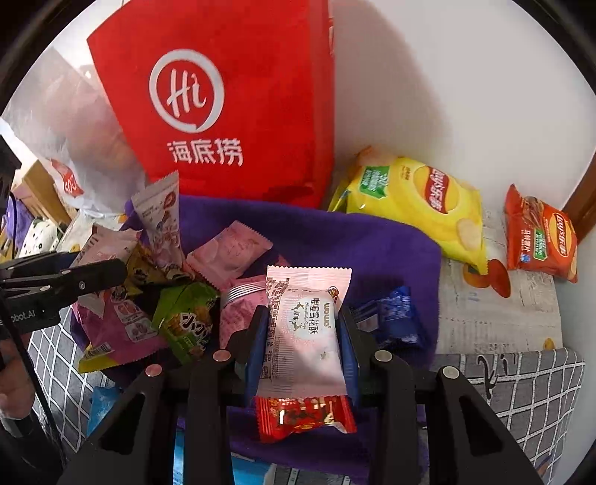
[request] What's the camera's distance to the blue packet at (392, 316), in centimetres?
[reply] About 15 cm from the camera.
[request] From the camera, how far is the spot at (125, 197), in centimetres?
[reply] The camera is 26 cm from the spot at (125, 197).
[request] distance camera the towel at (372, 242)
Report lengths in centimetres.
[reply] Estimated at 20 cm.
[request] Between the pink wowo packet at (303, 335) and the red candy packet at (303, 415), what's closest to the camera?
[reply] Looks like the pink wowo packet.
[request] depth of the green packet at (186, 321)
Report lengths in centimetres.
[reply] Close to 15 cm.
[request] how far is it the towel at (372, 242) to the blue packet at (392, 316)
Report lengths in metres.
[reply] Roughly 0.07 m in a straight line.
